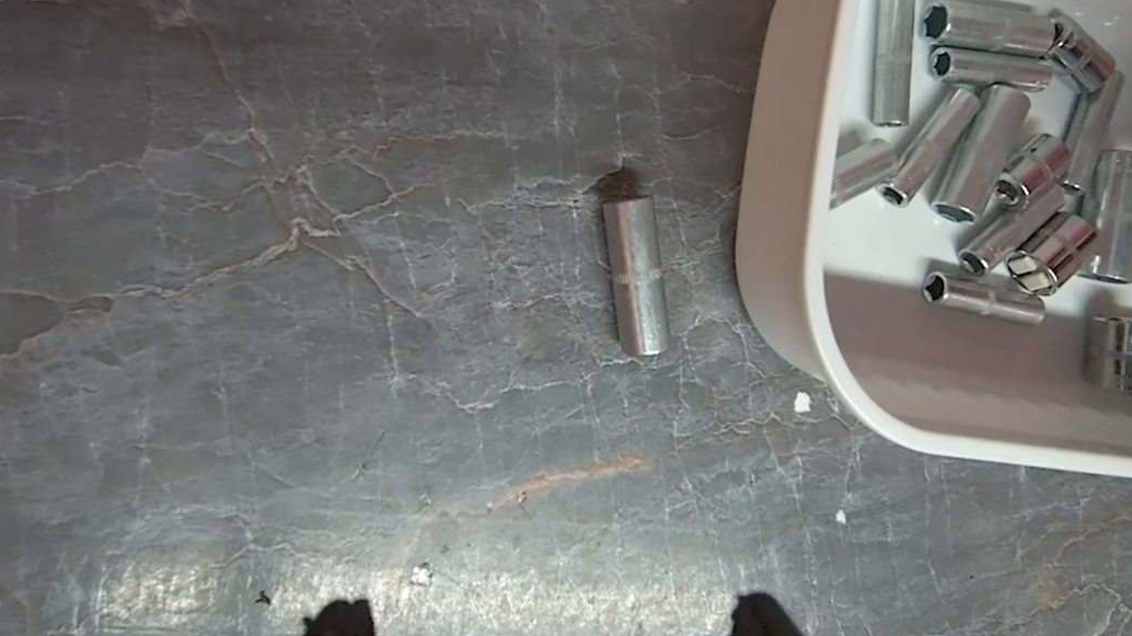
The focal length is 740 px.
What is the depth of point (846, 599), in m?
0.272
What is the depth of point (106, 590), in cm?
21.2
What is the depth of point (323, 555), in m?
0.227
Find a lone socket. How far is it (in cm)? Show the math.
Position in the image: (631, 279)
Edge pixels: (626, 200), (645, 357)
Size in pixels = √((645 - 626)² + (357 - 200)²) = 158 px
Physical size ≈ 4.8 cm
Depth = focal length × physical size / size in pixels = 740 × 4.8 / 158 = 22.5 cm
